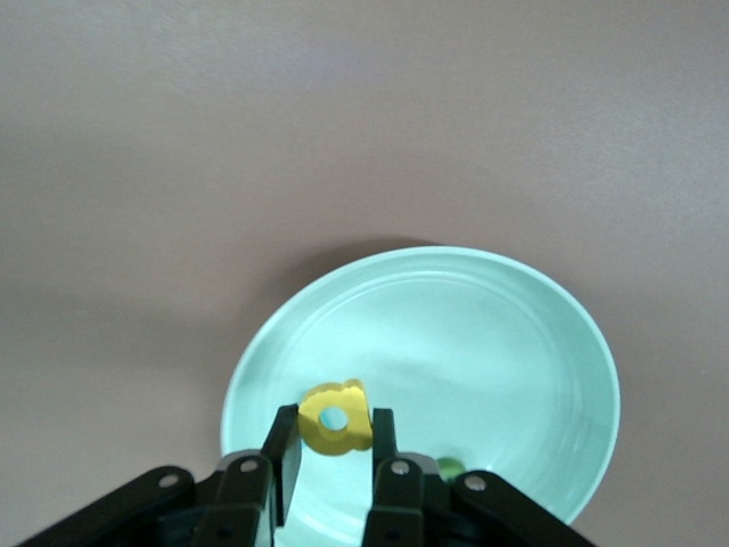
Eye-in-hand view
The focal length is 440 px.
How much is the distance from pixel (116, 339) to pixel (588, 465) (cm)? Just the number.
25.6
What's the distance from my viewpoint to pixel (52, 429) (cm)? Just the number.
23.4
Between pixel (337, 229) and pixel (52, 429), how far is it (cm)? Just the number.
18.7
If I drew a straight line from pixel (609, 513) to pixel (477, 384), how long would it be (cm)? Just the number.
13.3
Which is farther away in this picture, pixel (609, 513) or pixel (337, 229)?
pixel (609, 513)
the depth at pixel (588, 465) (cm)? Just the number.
23.4
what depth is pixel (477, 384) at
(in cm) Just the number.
23.7
